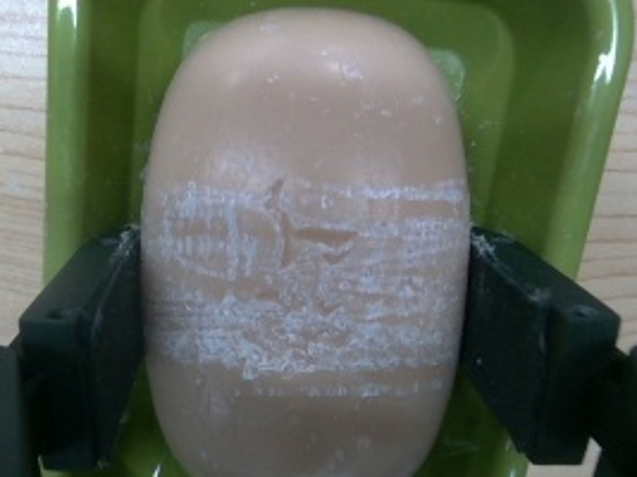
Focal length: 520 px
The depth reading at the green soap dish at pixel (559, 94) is 10.0 centimetres.
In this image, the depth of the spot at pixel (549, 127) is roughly 10.2 centimetres.
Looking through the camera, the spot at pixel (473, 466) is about 9.6 centimetres away.
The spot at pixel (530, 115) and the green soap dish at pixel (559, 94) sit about 0.8 centimetres from each other.
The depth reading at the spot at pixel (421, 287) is 7.8 centimetres.
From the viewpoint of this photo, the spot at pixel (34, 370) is 6.3 centimetres away.
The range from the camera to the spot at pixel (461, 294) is 8.4 centimetres.
